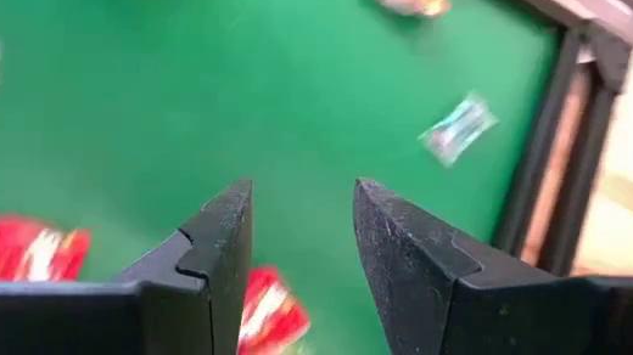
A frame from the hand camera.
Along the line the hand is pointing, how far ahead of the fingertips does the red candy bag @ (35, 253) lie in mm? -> 135 millimeters
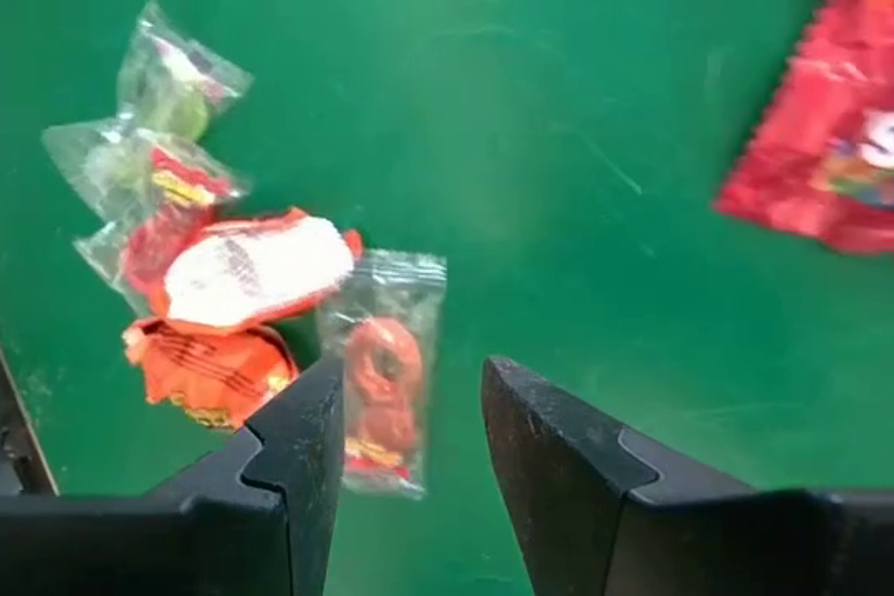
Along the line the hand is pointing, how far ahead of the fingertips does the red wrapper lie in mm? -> 27 millimeters
